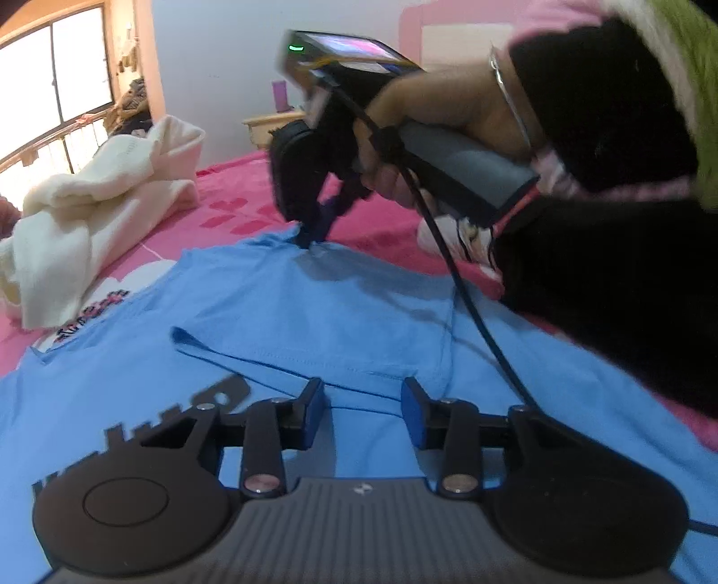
In this photo, of the pink flowered bedspread @ (x=233, y=188) and the white patterned sock @ (x=453, y=234), the more distant one is the pink flowered bedspread.
In this photo, of the point at (x=198, y=212) and the blue shirt @ (x=314, y=315), the more distant one is the point at (x=198, y=212).
Between the point at (x=493, y=347) and the crumpled cream garment @ (x=89, y=202), the one closer to the camera is the point at (x=493, y=347).
The direct distance between the blue shirt @ (x=314, y=315) and the crumpled cream garment @ (x=89, y=202) works out to 38.2 cm.
Measured point to point, the point at (x=642, y=372) and the pink flowered bedspread @ (x=233, y=188) are 62.4 cm apart.
Going straight from the white patterned sock @ (x=453, y=234) to the point at (x=428, y=302) covers 12.0 cm.
The point at (x=428, y=302) sits 21.2 cm from the camera.
